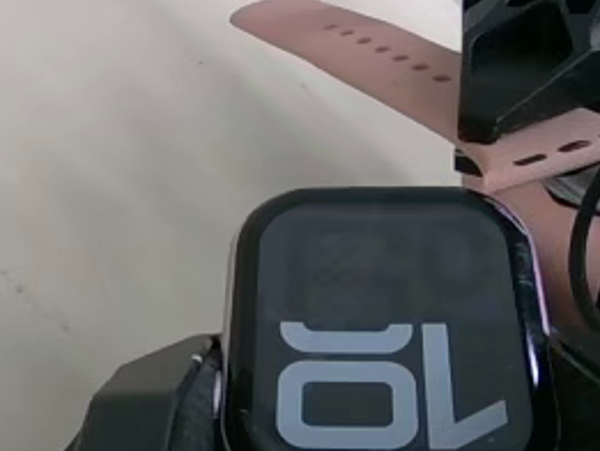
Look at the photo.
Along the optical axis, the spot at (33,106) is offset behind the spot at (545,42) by 9.9 cm.
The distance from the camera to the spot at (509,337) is 9.5 cm.
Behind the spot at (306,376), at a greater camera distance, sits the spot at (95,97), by 16.1 cm.
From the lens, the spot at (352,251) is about 10.4 cm away.
